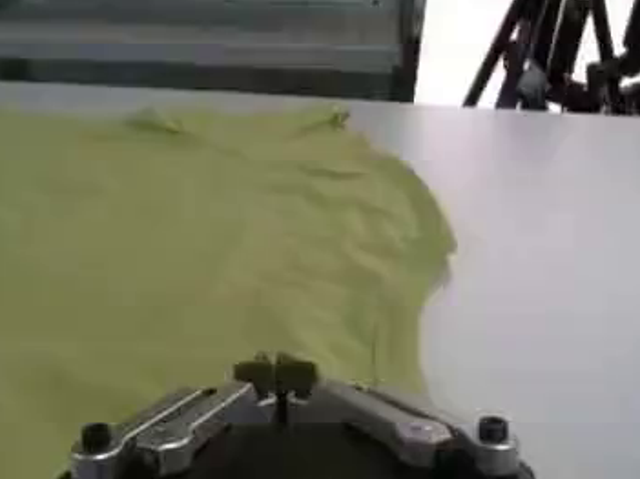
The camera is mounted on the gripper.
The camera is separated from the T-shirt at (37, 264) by 30.1 cm.
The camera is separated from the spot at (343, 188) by 39.1 cm.
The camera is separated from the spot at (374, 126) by 50.2 cm.
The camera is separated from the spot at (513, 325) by 27.9 cm.
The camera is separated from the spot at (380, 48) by 100.8 cm.
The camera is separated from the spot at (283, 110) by 53.5 cm.
